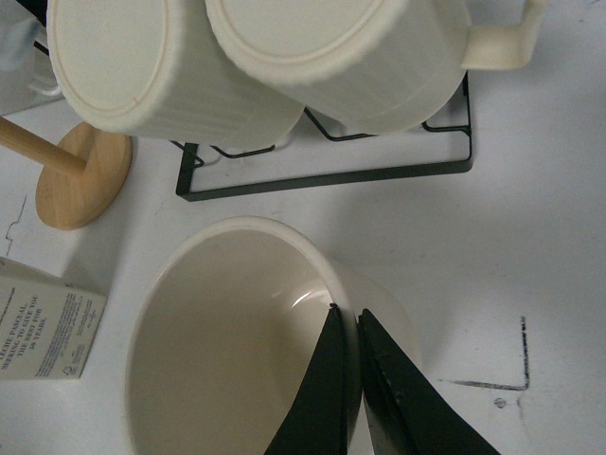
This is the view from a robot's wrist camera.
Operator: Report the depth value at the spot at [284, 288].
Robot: It's about 180 mm away.
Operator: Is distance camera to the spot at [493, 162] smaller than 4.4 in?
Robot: no
